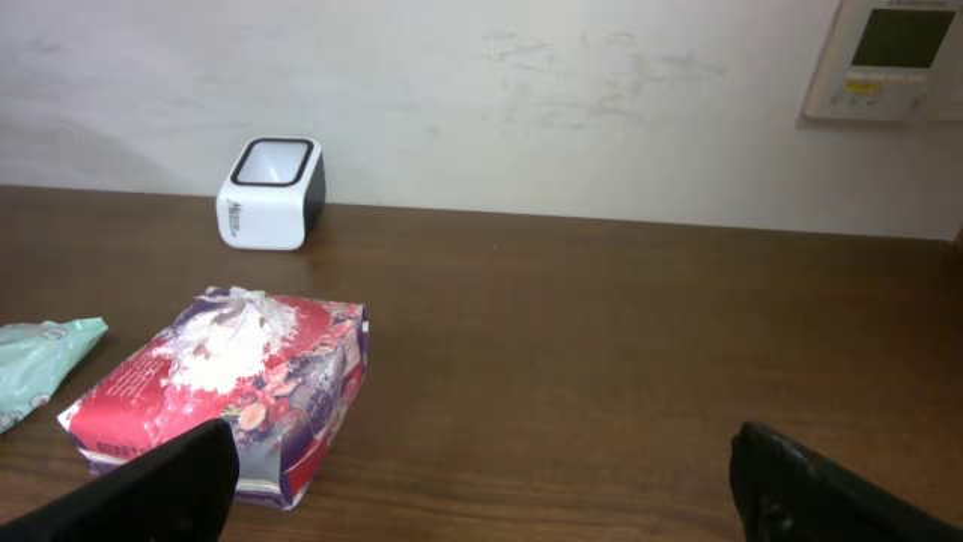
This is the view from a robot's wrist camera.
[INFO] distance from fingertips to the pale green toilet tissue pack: 14.7 inches.
